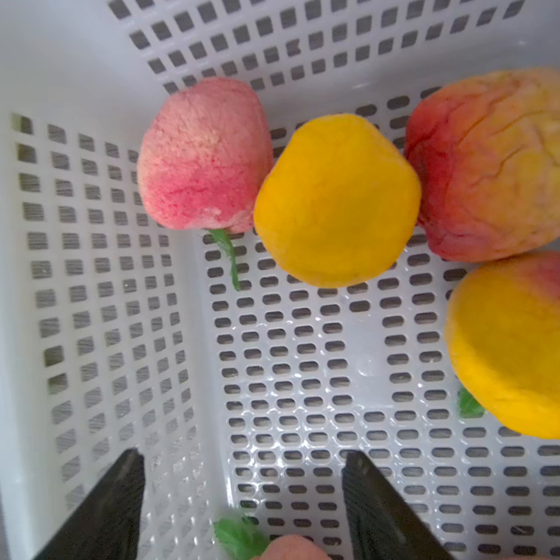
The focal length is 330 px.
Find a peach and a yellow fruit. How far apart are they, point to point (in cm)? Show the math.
Peach: at (507, 135), depth ≈ 10.4 cm
Yellow fruit: at (338, 200), depth ≈ 11.5 cm
Gap across the image ≈ 5.2 cm
Depth gap = 11.5 - 10.4 = 1.1 cm
Distance = √(gap across the image² + depth gap²) = √(5.2² + 1.1²) = 5.3 cm
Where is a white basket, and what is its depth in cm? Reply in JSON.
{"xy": [129, 353], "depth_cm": 15.8}
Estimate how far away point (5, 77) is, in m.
0.118
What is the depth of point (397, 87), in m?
0.168
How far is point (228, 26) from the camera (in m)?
0.139
